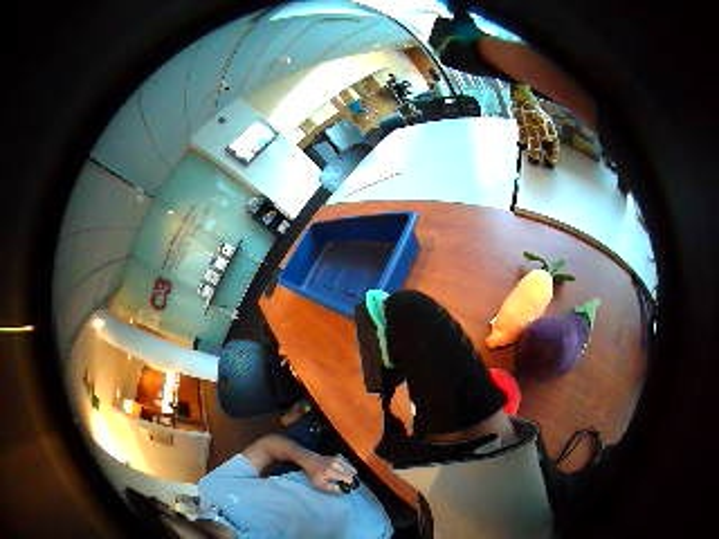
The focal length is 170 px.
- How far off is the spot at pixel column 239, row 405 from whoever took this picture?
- Somewhere near 602 mm.
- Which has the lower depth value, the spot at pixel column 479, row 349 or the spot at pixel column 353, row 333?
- The spot at pixel column 479, row 349.
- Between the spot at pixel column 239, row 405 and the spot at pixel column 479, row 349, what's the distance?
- It comes to 910 mm.
